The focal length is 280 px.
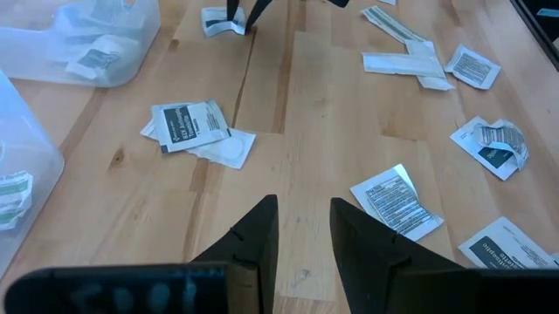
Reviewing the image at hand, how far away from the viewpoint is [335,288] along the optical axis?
0.599ft

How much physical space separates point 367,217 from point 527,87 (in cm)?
34.9

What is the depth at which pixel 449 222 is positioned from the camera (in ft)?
0.704

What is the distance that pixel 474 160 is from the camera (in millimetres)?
249

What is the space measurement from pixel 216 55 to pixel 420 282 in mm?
293

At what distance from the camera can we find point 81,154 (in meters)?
0.218

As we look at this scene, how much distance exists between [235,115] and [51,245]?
16.0cm

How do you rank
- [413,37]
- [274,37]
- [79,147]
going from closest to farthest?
[79,147]
[274,37]
[413,37]

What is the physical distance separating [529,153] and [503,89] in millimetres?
86

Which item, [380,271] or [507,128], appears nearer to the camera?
[380,271]

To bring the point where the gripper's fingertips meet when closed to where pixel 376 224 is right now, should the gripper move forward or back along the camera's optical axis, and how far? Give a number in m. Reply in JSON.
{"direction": "back", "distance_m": 0.028}

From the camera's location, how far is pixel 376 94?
28.4 centimetres

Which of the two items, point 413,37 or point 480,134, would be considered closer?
point 480,134

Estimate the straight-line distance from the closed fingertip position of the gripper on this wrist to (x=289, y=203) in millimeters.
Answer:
103

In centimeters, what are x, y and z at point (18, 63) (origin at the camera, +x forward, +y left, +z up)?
(24.7, 23.2, 8.5)

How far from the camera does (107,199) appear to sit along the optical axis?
20.1cm

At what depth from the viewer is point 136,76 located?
10.56 inches

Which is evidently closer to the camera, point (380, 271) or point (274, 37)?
point (380, 271)

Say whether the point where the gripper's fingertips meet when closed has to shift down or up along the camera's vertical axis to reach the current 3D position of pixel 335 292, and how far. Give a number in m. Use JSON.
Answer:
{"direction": "down", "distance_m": 0.067}

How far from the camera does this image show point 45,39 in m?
0.249

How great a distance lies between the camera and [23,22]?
29.4 cm

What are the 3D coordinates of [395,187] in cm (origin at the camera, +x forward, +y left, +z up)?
(22.5, -9.0, -2.2)

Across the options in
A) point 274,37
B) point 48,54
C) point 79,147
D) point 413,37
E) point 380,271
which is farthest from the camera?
point 413,37

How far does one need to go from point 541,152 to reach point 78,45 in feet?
1.469

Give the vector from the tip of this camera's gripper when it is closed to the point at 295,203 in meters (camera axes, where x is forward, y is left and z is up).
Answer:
(0.103, 0.000, -0.014)

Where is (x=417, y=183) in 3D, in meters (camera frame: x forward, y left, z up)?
(0.231, -0.112, -0.020)

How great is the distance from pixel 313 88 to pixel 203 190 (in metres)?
0.147
